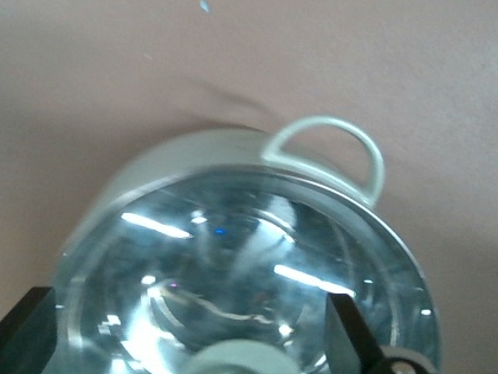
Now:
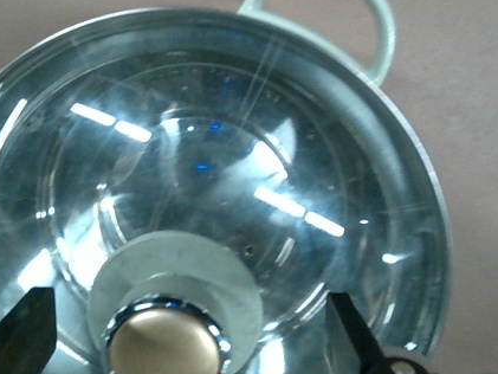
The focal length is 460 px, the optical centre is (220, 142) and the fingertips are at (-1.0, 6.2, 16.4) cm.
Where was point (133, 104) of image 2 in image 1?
[170, 211]
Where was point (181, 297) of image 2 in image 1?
out of view
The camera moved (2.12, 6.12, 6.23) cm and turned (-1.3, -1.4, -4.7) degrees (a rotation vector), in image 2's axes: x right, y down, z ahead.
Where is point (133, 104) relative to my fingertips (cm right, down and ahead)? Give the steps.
Same point in image 1: (170, 211)
Lens distortion: small
Without the rotation = (170, 211) rotated by (1.3, 1.4, 4.7) degrees = (176, 196)
Shift in y = 196 − 104 = 92 px
Pixels from centre = 196 − 142 = 54 px
Depth = (focal length × move down − pixels from centre × move ahead) / shift = (460 × 6.12 − 54 × 6.23) / 92 = (2815.2 − 336.42) / 92 = 2478.78 / 92 = 26.9 cm
Right of the camera = (x − centre x) × depth / focal length = (133 − 220) × 26.9 / 460 = -5.1 cm
Down from the camera = (y − centre y) × depth / focal length = (104 − 142) × 26.9 / 460 = -2.2 cm
Offset = (right, down, depth) − fingertips = (-5.1, -2.2, 26.9) − (-1.0, 6.2, 16.4) = (-4.1, -8.4, 10.5) cm
Between the fingers? no
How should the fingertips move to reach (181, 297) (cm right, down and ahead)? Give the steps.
Same point in image 1: out of view, so can't triangulate
Depth ≈ 15.2 cm
Right of the camera = (x − centre x) × depth / focal length = (181 − 220) × 15.2 / 460 = -1.3 cm
Down from the camera = (y − centre y) × depth / focal length = (297 − 142) × 15.2 / 460 = 5.1 cm
Offset = (right, down, depth) − fingertips = (-1.3, 5.1, 15.2) − (-1.0, 6.2, 16.4) = (-0.3, -1.1, -1.2) cm
Between the fingers? maybe
